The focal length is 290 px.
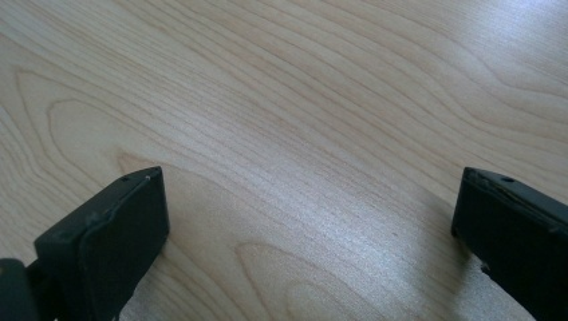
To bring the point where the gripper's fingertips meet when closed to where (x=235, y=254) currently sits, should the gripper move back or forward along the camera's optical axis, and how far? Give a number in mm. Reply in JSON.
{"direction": "back", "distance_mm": 19}

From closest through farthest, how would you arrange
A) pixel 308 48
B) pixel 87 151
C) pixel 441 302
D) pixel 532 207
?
1. pixel 532 207
2. pixel 441 302
3. pixel 87 151
4. pixel 308 48

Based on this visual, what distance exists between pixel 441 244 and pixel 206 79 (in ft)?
0.36

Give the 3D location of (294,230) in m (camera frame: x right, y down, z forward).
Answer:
(0.003, 0.023, 0.096)

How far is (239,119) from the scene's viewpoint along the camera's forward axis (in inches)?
4.56

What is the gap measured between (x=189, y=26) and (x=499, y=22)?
0.15 meters

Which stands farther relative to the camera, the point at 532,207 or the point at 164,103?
the point at 164,103

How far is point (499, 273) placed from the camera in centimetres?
7.0

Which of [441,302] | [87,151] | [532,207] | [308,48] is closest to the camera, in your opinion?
[532,207]

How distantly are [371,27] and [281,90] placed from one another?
0.188 ft

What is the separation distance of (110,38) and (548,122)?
0.19 m

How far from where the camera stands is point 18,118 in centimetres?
11.7

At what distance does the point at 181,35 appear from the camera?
0.14 m

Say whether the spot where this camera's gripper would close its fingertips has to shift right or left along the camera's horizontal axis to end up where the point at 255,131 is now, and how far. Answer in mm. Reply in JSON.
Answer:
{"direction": "left", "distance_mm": 20}

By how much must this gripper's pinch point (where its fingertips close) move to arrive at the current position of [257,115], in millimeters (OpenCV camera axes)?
(-19, -24, 4)

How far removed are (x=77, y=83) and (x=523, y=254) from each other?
0.16 m

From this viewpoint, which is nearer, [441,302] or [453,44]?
[441,302]

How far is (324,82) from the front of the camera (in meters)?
0.12

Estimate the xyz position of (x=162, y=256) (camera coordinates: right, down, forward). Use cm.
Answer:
(-3.9, 3.1, 9.3)

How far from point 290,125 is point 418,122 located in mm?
51

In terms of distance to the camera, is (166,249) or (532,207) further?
(166,249)

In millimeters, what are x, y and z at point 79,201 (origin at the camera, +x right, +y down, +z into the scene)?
(-71, 14, 101)

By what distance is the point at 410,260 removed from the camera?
0.302 feet

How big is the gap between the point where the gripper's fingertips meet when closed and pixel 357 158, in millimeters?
20

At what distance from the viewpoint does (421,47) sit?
133mm

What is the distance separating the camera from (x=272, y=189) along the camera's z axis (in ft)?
0.34

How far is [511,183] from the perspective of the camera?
0.07m
